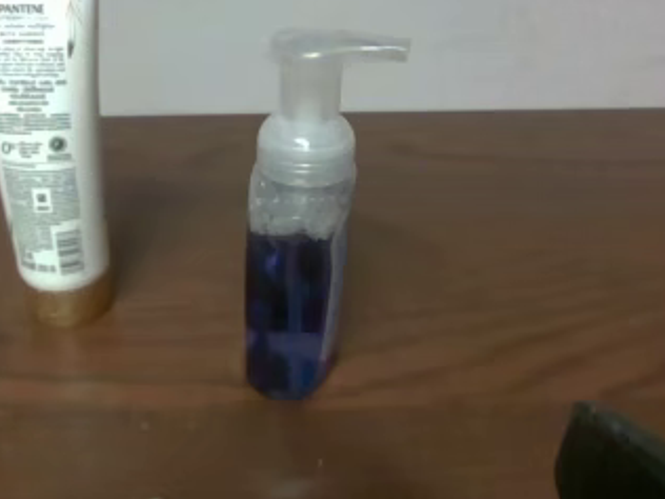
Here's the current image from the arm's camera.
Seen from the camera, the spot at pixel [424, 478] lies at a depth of 30.5cm.
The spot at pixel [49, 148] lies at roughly 30.1cm from the camera.
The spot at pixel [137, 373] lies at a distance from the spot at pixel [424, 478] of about 14.2cm.
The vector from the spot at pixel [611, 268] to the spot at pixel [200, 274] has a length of 25.1cm.
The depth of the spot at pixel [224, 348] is 35.7cm.
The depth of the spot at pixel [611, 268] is 45.2cm.
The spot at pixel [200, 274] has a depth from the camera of 40.7cm.
